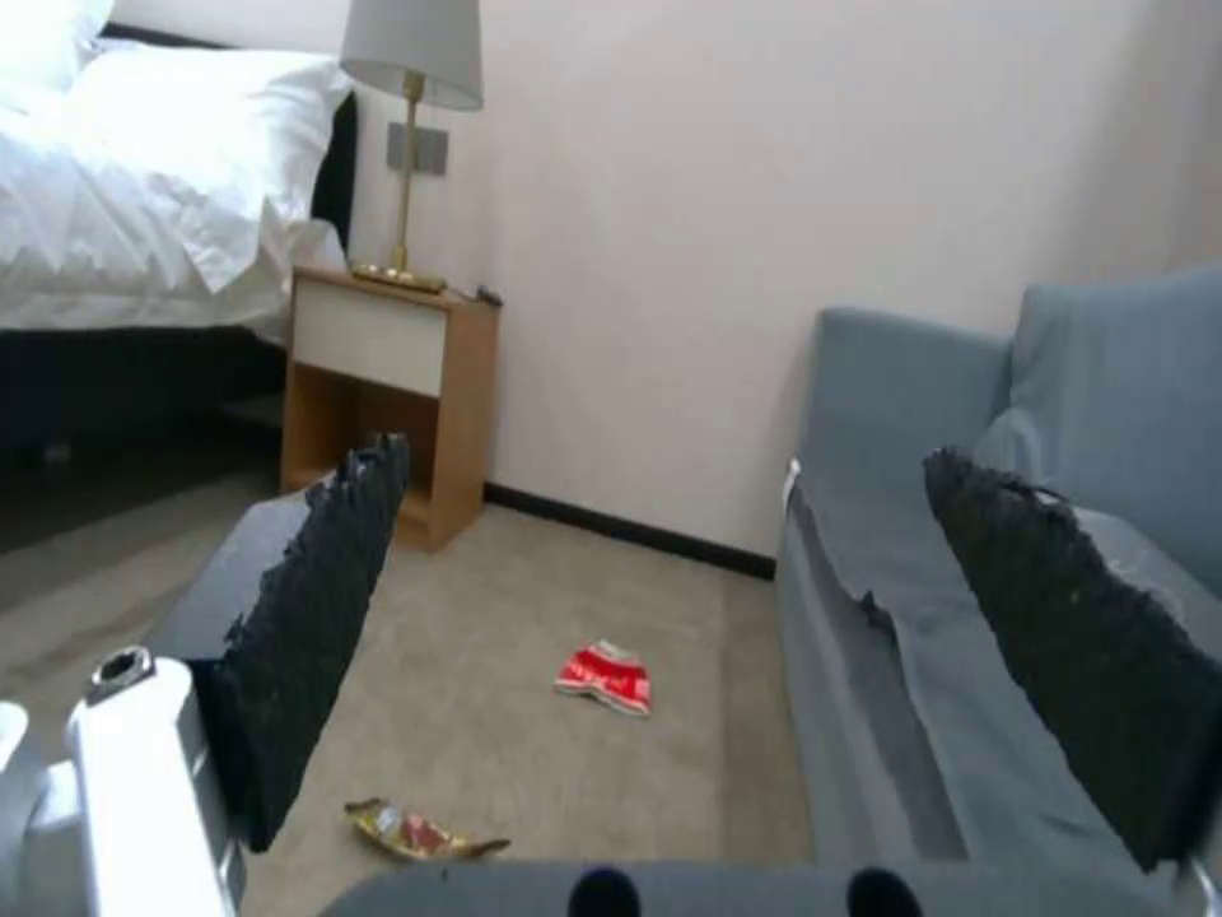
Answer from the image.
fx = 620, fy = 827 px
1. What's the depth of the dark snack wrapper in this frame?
About 75.0 cm.
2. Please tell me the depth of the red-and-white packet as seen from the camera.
I'd say 112.9 cm.
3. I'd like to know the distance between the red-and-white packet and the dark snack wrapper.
That's roughly 44.1 cm.
